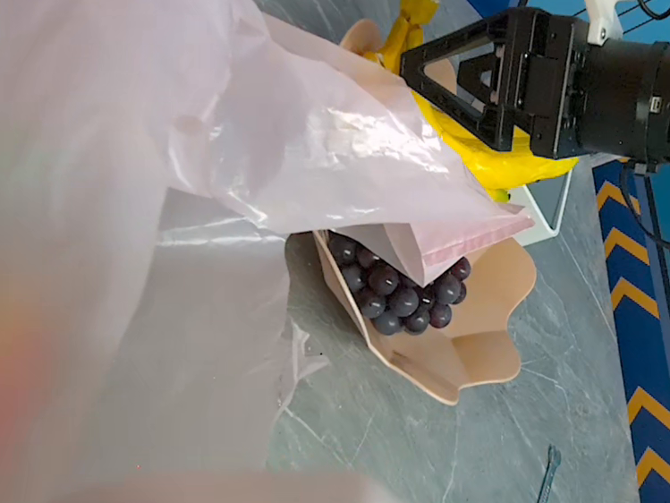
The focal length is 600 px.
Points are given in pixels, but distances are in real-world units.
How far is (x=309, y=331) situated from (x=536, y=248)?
0.365 metres

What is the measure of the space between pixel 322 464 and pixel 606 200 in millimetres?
739

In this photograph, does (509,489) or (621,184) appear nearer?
(509,489)

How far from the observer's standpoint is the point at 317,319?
0.400 metres

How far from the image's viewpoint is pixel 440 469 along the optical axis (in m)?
0.445

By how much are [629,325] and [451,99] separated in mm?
655

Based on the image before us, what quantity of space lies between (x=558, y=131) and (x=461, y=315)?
0.713 feet

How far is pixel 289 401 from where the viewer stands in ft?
1.210

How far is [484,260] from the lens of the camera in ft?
1.674

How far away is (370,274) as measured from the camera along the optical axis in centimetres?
38.8

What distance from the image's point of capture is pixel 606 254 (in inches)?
35.22

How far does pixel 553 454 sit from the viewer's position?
1.859 feet

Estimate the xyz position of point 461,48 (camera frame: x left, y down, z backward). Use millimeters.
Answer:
(-68, -102, -319)

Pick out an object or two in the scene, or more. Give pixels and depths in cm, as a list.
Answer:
- small metal wrench (543,502): 53.4 cm

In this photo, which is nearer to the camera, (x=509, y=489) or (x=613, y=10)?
(x=613, y=10)

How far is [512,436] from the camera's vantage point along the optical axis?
0.525 meters

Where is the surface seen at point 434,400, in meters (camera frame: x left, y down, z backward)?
(-0.077, 0.108, -0.461)
